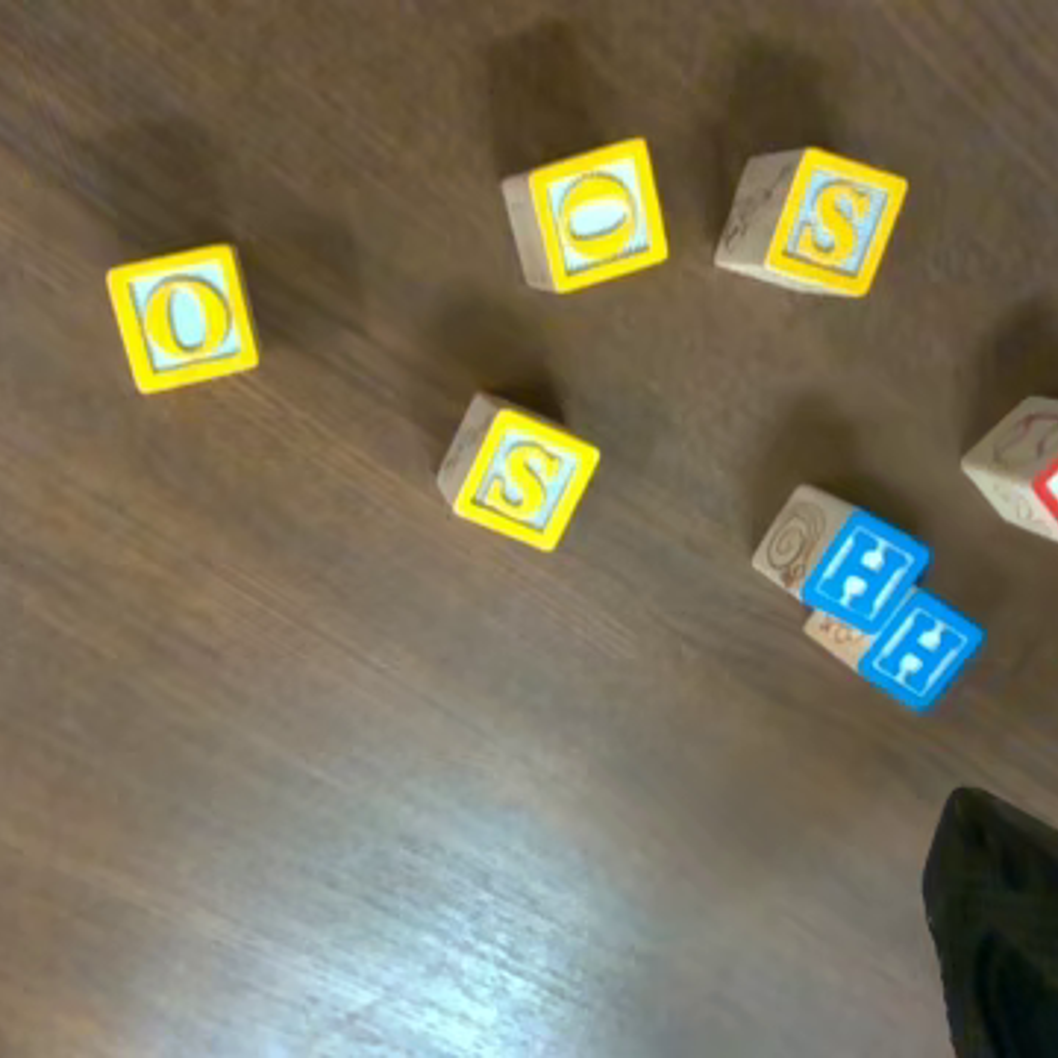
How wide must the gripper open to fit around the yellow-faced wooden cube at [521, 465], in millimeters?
36 mm.
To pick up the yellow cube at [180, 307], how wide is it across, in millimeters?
31 mm.
